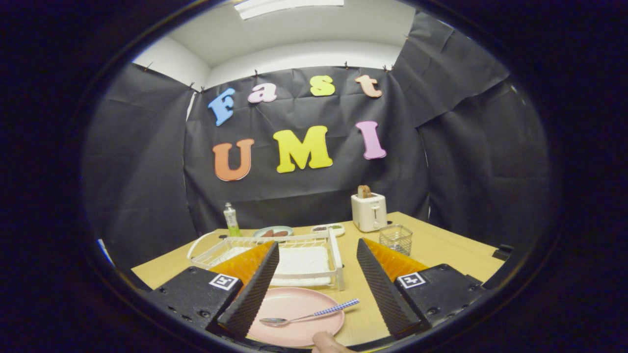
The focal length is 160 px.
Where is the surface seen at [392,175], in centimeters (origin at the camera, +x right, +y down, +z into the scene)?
(50.5, -4.4, 99.5)

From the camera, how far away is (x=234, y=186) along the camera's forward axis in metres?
0.94

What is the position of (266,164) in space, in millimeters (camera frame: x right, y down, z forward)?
(-332, -116, 963)

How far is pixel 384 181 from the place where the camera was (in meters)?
0.99

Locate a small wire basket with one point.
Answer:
(396, 239)

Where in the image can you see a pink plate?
(294, 314)

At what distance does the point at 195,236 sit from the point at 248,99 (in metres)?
1.26

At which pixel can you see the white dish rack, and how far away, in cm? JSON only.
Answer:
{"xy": [299, 260], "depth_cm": 42.6}

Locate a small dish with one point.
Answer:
(329, 228)

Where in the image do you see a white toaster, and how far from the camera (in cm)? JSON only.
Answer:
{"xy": [369, 211], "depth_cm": 61.8}

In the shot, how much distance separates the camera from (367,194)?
709 mm

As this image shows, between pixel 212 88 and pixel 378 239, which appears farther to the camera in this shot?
pixel 212 88

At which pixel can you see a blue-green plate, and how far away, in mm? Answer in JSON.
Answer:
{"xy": [286, 228], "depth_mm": 771}

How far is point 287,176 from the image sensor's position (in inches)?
38.05

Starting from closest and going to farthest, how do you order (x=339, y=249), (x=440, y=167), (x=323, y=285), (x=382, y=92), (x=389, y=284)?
(x=389, y=284) < (x=323, y=285) < (x=339, y=249) < (x=440, y=167) < (x=382, y=92)

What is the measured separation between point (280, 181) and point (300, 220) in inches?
11.85

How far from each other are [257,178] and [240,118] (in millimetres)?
531

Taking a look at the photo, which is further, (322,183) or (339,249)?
(322,183)

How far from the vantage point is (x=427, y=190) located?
0.97 metres

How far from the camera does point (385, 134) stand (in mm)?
990

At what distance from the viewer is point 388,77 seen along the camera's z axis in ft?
3.29

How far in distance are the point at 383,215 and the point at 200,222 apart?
1192 mm

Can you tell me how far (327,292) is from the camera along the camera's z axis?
0.837ft
